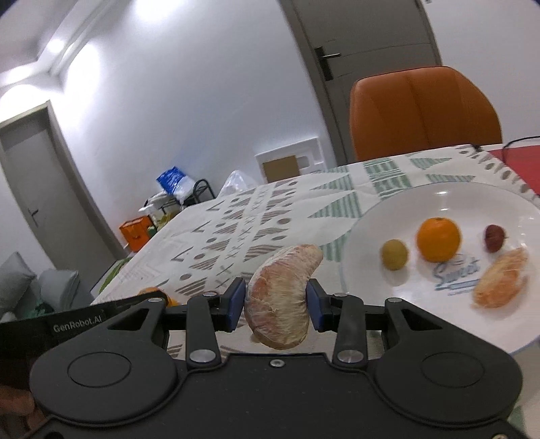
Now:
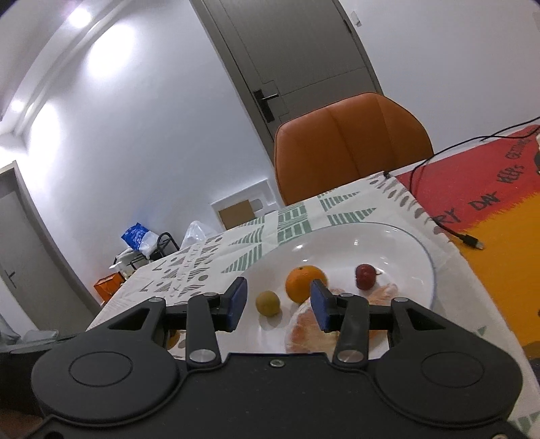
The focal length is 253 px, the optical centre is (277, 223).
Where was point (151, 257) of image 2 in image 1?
[185, 203]
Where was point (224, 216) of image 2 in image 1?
[267, 169]
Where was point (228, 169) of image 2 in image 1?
[278, 121]
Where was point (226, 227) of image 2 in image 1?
[268, 181]
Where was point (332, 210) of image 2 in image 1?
[429, 170]
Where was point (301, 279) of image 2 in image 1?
[440, 230]
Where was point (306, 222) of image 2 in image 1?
[404, 177]
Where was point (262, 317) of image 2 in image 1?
[385, 271]
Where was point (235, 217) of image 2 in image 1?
[279, 172]
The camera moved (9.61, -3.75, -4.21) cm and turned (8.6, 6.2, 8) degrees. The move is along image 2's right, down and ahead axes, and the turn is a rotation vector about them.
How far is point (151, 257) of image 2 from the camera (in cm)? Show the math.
Match in image 1: (185, 203)
Lens distortion: too large to triangulate
Depth ≈ 185.5 cm
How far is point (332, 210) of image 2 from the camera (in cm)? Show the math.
Match in image 1: (429, 170)
Lens distortion: too large to triangulate
Depth ≈ 40.6 cm
